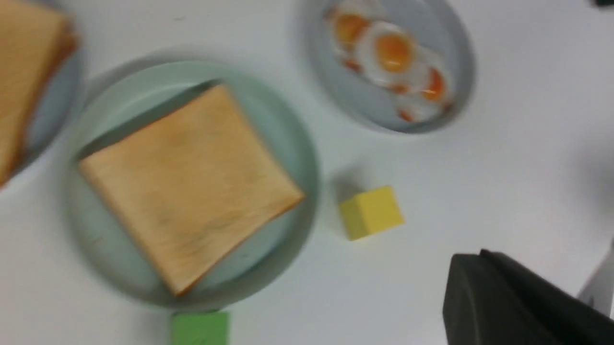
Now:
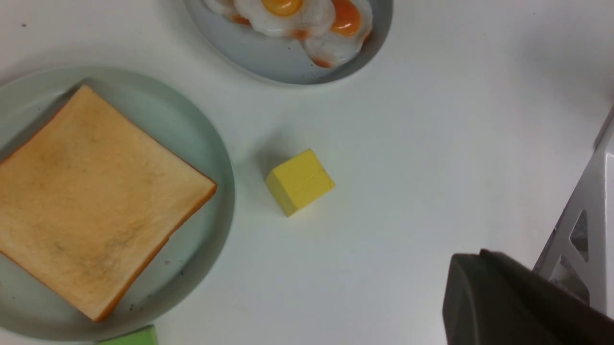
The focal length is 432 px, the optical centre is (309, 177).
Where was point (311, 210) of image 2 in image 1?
[372, 242]
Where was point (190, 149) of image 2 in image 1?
[285, 161]
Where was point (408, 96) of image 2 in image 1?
[470, 165]
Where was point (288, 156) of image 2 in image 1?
[362, 189]
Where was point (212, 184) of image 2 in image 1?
[301, 194]
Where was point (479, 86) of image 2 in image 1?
[530, 172]
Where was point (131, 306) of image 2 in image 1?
[205, 289]
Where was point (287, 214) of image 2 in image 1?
[351, 238]
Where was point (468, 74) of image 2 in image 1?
[523, 160]
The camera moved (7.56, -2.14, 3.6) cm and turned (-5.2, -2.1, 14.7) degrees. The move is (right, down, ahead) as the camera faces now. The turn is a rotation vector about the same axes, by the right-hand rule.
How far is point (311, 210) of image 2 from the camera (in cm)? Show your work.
In image 1: (372, 242)
Lens distortion: small
Without the rotation = (372, 242) rotated by (5.2, 2.1, -14.7) degrees = (397, 183)
Shift in x = 397 - 311 = 86 px
Pixels from centre = 397 - 309 = 88 px
Depth = (focal length * move right - pixels from centre * move ahead) / shift = (432 * 7.56 - 88 * 3.6) / 86 = (3265.92 - 316.8) / 86 = 2949.12 / 86 = 34.3 cm
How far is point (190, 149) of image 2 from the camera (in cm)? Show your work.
In image 1: (285, 161)
Lens distortion: small
Without the rotation = (285, 161) rotated by (5.2, 2.1, -14.7) degrees = (292, 127)
Shift in x = 292 - 190 = 102 px
Pixels from centre = 292 - 309 = -17 px
Depth = (focal length * move right - pixels from centre * move ahead) / shift = (432 * 7.56 - (-17) * 3.6) / 102 = (3265.92 - (-61.2)) / 102 = 3327.12 / 102 = 32.6 cm
